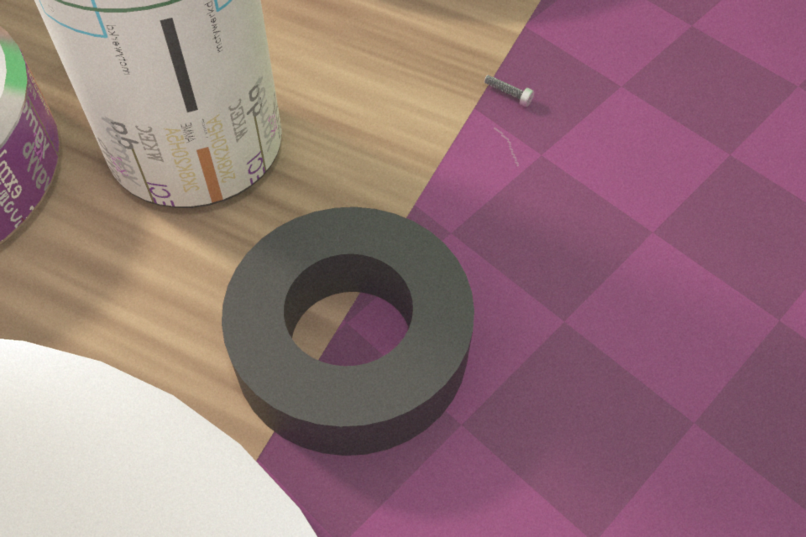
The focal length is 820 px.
[INFO] distance from the spot at pixel (18, 478) to the bolt seen at (511, 90): 18.0 centimeters
[INFO] depth of the bolt seen at (511, 90): 26.6 centimeters
[INFO] estimated depth of the spot at pixel (536, 297): 22.9 centimeters
[INFO] the spot at pixel (536, 297) → the spot at pixel (104, 364) length: 11.4 centimeters
[INFO] the spot at pixel (188, 49) observed depth: 19.2 centimeters
[INFO] estimated depth of the spot at pixel (122, 461): 18.9 centimeters
[INFO] viewer distance to the spot at pixel (186, 516): 18.3 centimeters
[INFO] lens-to-spot at pixel (18, 478) distance: 18.8 centimeters
